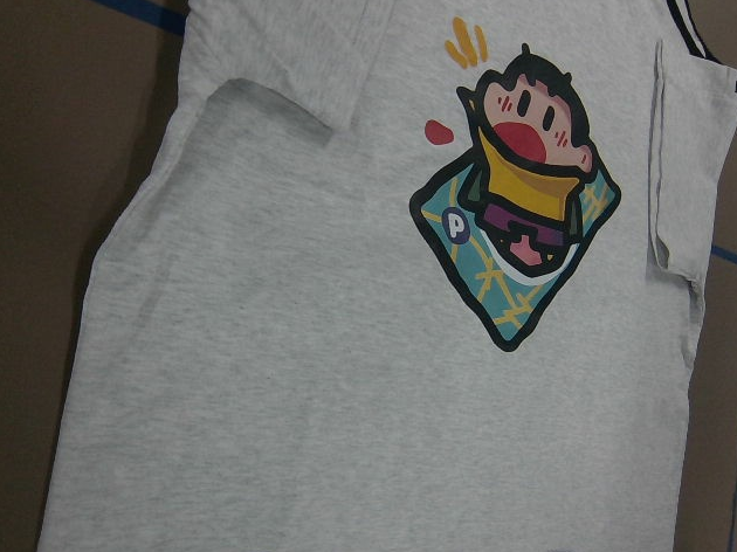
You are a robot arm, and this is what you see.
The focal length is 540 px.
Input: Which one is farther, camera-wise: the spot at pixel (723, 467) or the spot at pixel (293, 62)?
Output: spot at pixel (723, 467)
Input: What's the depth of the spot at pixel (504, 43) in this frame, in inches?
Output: 14.8
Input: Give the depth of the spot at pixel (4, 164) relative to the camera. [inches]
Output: 8.6
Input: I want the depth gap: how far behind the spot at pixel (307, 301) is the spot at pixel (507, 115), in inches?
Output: 3.3
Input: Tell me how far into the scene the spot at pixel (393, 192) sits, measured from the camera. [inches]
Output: 12.8
